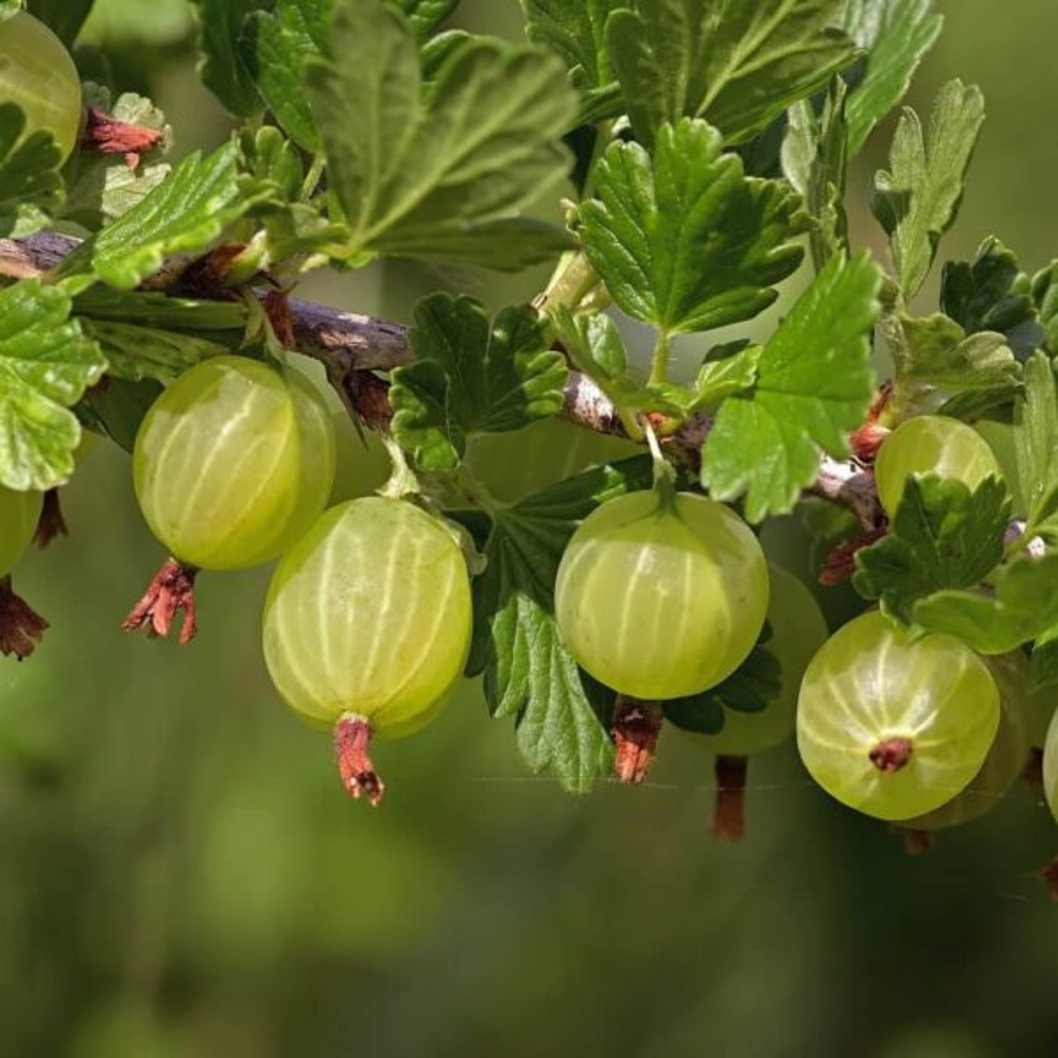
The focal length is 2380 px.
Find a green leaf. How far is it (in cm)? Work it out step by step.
Position in the image: (535, 630)
Edges: (538, 771), (545, 489)
Size in pixels = √((545 - 538)² + (771 - 489)²) = 282 px
True size ≈ 2.7 cm
Depth = focal length × true size / size in pixels = 2380 × 2.7 / 282 = 22.8 cm
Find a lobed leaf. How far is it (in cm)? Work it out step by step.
Position in the image: (797, 394)
Edges: (748, 517), (871, 263)
Size in pixels = √((871 - 748)² + (517 - 263)²) = 282 px
True size ≈ 2.3 cm
Depth = focal length × true size / size in pixels = 2380 × 2.3 / 282 = 19.4 cm
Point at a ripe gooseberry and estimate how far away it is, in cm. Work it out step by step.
Position in the image: (367, 626)
Edges: (350, 792), (388, 499)
Size in pixels = √((388 - 350)² + (792 - 499)²) = 295 px
True size ≈ 2.6 cm
Depth = focal length × true size / size in pixels = 2380 × 2.6 / 295 = 21.0 cm
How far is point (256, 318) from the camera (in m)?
0.208
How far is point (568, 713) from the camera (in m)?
0.224
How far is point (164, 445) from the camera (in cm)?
20.4
